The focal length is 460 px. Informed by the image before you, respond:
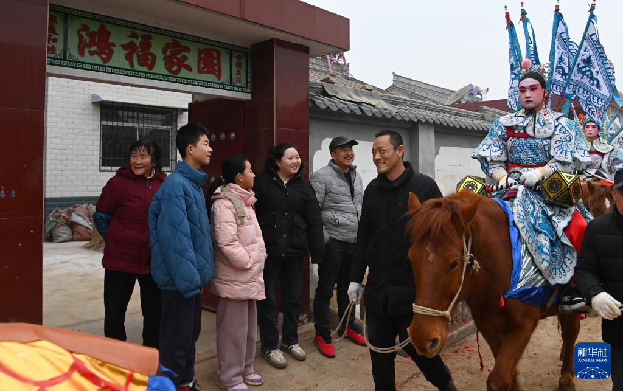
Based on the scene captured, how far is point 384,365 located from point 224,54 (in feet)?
11.7

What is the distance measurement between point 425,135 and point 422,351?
18.6 ft

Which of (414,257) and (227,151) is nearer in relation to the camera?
(414,257)

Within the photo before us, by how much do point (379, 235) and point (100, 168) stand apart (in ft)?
34.5

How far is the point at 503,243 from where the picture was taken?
303 centimetres

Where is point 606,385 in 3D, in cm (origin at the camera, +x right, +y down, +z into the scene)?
(264, 170, 415)

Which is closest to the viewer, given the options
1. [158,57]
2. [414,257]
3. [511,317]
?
[414,257]

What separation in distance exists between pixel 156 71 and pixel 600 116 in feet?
18.7

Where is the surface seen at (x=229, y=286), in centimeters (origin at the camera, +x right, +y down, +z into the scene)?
(-65, 72, 366)

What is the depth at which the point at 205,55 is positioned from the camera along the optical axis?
4.80 metres

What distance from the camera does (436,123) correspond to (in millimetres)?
7680

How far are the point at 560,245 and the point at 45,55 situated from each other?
4008 mm

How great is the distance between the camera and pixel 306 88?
5379 mm

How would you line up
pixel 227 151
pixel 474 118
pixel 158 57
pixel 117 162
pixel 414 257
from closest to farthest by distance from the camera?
pixel 414 257 < pixel 158 57 < pixel 227 151 < pixel 474 118 < pixel 117 162

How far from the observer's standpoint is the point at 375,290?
119 inches

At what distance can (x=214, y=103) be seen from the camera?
18.5 feet

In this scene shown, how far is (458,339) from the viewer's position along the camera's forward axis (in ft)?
17.1

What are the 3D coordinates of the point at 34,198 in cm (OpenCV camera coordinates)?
(-204, 2, 341)

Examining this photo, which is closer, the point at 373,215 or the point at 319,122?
the point at 373,215

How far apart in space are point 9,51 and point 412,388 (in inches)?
162

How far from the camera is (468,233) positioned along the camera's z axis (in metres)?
2.66

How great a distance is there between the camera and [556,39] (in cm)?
671

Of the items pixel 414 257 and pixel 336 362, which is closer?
pixel 414 257
